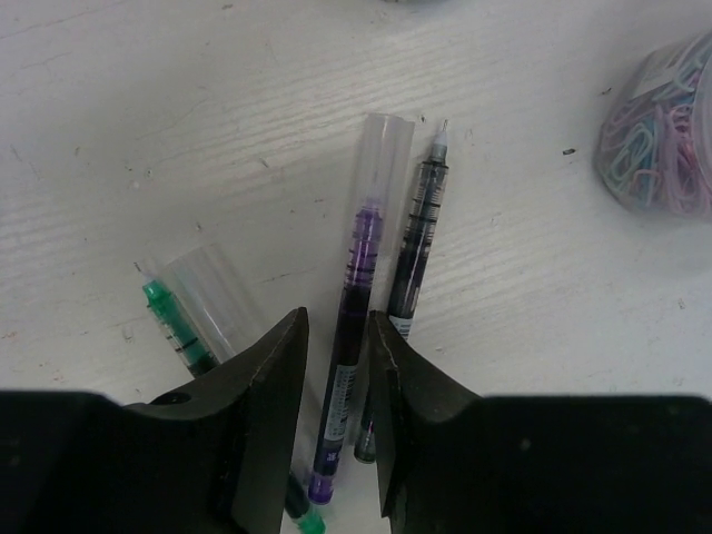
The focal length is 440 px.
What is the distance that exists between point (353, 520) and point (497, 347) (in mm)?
91

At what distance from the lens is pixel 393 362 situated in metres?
0.10

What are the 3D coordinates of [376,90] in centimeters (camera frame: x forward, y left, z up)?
(13.9, -0.6, 5.9)

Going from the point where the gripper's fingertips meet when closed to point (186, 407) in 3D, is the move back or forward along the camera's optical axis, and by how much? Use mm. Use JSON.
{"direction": "back", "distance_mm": 81}

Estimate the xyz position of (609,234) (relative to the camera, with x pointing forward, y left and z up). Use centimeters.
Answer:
(15.4, -9.0, 1.4)

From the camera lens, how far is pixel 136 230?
145 mm

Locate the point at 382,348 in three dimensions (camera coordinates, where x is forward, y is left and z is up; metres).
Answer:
(0.108, -0.006, -0.019)

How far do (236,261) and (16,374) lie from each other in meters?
0.09

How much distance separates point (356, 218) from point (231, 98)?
0.180ft

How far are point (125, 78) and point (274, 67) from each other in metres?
0.05

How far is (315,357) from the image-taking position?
0.520ft

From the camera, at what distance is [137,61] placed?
13.3cm

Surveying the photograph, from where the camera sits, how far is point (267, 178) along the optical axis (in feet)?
0.47

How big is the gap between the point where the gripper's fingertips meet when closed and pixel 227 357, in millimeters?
42

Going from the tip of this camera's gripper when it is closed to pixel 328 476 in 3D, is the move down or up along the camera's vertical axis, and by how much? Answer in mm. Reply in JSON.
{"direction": "down", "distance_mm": 59}

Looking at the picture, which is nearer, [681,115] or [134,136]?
[681,115]

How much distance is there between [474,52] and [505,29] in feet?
0.04

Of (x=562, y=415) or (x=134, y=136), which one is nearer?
(x=562, y=415)

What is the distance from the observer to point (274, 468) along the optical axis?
0.291 feet

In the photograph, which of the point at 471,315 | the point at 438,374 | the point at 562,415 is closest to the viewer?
the point at 562,415

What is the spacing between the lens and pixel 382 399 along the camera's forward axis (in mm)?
91

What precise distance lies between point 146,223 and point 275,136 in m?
0.05

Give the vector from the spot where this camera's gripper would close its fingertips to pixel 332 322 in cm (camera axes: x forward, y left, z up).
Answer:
(0.6, 0.2, -0.1)

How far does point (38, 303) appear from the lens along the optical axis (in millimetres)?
148

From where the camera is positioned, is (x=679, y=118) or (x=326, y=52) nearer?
(x=679, y=118)

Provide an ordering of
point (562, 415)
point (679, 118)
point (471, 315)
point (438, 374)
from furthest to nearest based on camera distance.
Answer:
point (471, 315)
point (679, 118)
point (438, 374)
point (562, 415)

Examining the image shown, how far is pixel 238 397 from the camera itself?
0.249ft
